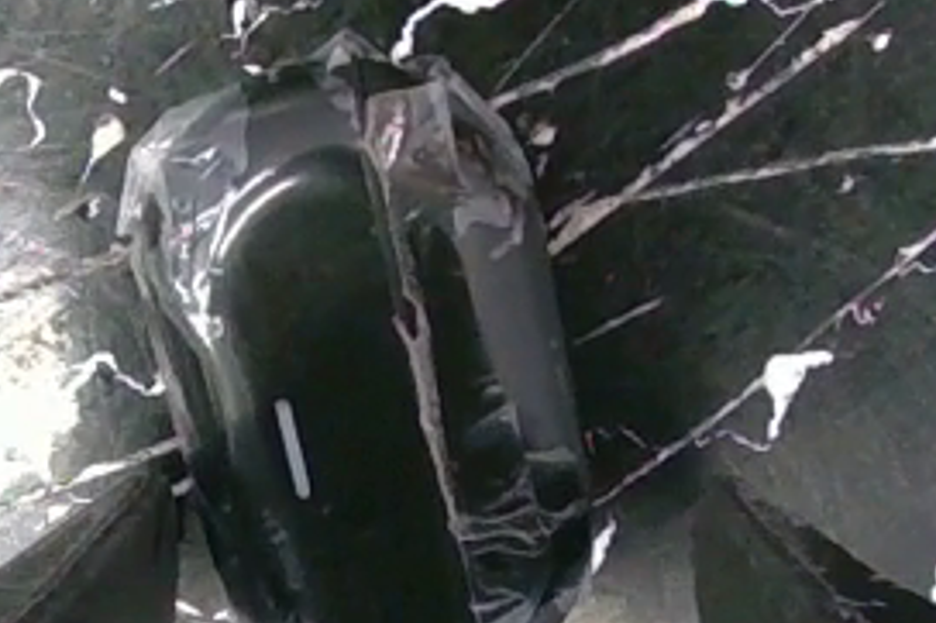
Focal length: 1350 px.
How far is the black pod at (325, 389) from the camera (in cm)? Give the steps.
True span ≈ 3.9 cm
Edges: (177, 436), (558, 317)
Apparent span = sqrt((558 - 177)^2 + (436 - 317)^2) = 399 px
Depth = focal length * true span / apparent span = 1350 * 3.9 / 399 = 13.2 cm
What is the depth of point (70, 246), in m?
0.145
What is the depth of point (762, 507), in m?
0.129
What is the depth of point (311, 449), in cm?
12.5
